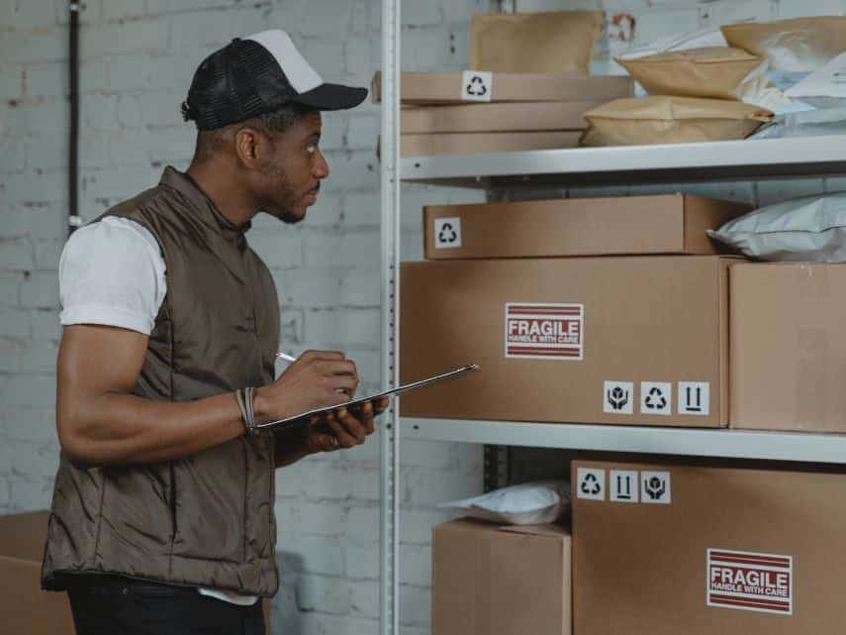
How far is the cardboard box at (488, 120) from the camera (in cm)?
278.8
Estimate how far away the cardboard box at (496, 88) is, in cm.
278.4
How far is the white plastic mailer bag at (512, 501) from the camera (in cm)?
280.7
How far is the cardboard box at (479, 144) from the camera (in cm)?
279.0
